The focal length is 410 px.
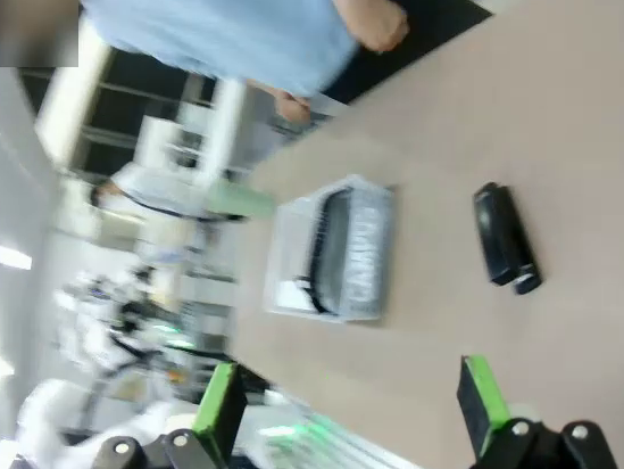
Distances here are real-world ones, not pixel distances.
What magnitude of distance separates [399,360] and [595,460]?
46.6 centimetres

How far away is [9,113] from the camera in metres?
2.539

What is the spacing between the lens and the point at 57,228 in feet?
14.189

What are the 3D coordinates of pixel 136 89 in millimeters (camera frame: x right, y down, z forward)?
(-2233, -1839, 4669)

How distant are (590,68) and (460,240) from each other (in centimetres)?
25.6

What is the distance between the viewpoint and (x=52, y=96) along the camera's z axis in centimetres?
399.4

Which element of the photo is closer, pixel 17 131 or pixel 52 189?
pixel 17 131

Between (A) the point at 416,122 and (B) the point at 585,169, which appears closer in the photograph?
(B) the point at 585,169

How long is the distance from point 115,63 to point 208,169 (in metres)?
3.768

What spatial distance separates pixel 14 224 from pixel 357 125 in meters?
3.714

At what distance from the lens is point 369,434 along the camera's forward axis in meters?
0.545

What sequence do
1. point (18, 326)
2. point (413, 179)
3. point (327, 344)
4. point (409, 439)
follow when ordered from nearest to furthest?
point (409, 439), point (413, 179), point (327, 344), point (18, 326)

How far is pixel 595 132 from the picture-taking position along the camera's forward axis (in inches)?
12.84

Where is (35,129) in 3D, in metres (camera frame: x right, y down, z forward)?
(-2.669, -1.017, 3.234)

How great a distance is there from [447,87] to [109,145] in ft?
16.796

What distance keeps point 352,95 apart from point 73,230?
4648 millimetres

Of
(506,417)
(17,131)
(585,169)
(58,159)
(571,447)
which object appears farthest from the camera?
(58,159)

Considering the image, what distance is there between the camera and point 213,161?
1888mm

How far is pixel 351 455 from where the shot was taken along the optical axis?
758mm

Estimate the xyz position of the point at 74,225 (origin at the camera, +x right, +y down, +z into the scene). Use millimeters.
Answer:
(-2893, -113, 4416)

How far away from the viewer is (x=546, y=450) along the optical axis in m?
0.096

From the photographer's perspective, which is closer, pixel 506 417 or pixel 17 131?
pixel 506 417

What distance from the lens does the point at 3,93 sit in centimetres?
233.2
